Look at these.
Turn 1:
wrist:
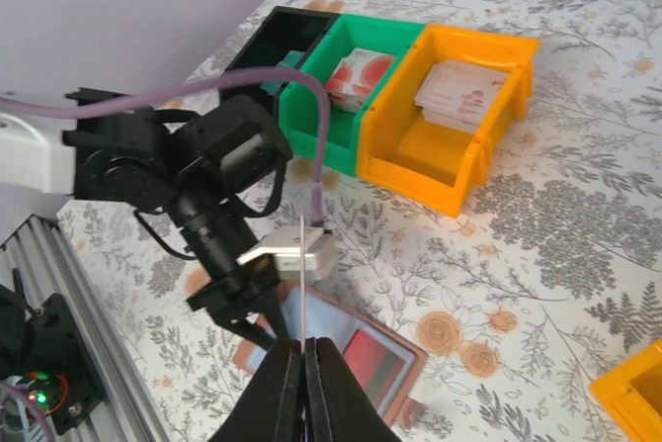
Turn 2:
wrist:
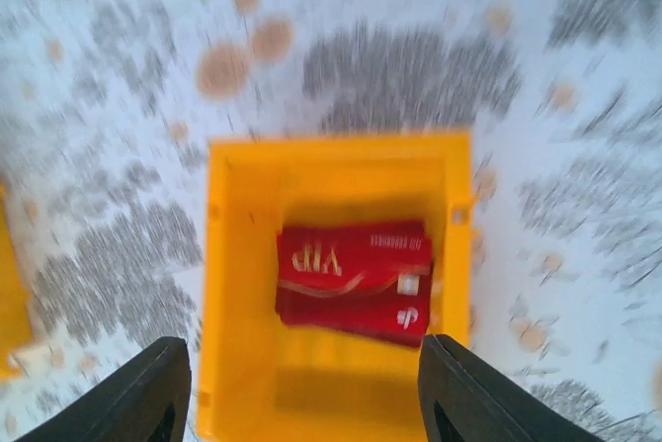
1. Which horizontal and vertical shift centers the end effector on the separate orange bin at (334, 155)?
Jog 10 millimeters to the right and 12 millimeters up.
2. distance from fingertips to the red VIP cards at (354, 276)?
I'd put it at 145 millimeters.
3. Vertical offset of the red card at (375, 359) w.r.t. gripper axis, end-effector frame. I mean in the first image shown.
Jog 226 millimeters down.
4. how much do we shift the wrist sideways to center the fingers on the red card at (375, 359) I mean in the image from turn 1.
63 millimeters to the right.
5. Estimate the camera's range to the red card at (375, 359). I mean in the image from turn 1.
It's about 396 millimeters away.
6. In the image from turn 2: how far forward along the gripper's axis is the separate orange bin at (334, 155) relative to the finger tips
About 110 millimeters along the axis.
